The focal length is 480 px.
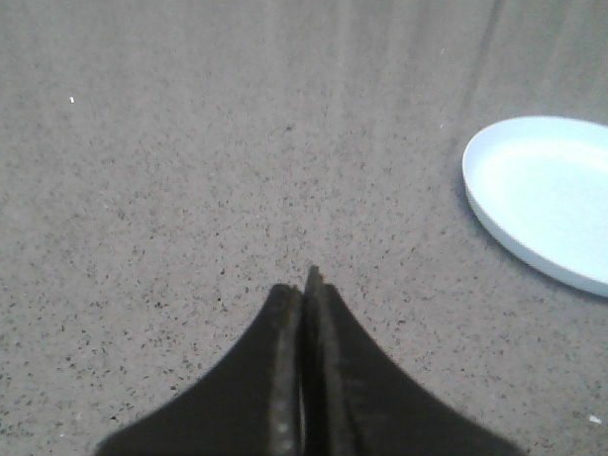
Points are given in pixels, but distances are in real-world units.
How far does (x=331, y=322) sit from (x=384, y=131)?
34.2cm

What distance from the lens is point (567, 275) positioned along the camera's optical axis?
0.286 m

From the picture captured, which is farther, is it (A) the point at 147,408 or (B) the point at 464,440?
(A) the point at 147,408

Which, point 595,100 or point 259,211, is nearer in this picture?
point 259,211

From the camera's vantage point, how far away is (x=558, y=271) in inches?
11.35

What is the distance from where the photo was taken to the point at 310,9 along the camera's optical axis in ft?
2.036

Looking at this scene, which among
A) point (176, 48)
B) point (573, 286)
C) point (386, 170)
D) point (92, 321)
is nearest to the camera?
point (92, 321)

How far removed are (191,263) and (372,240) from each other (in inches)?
4.57

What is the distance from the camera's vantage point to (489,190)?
0.356 m

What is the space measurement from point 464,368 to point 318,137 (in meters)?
0.222

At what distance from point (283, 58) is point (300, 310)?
450mm

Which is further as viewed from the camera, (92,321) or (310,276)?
(92,321)

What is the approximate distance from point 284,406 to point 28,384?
21.6 centimetres

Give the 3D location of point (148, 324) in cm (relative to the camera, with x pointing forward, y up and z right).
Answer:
(26.3, -5.2, -8.3)

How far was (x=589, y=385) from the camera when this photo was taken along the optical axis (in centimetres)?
25.1

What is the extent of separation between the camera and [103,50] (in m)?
0.504

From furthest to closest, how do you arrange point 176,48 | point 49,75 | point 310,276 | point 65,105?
point 176,48 > point 49,75 > point 65,105 > point 310,276

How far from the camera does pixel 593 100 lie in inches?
18.73

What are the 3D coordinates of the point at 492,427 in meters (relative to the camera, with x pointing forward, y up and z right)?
(0.233, -0.094, 0.088)

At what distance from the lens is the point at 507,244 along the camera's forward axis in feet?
1.017

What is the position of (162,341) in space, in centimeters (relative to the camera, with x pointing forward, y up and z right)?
(25.6, -5.9, -7.3)

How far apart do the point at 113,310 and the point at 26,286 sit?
54mm

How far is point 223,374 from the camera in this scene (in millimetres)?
78
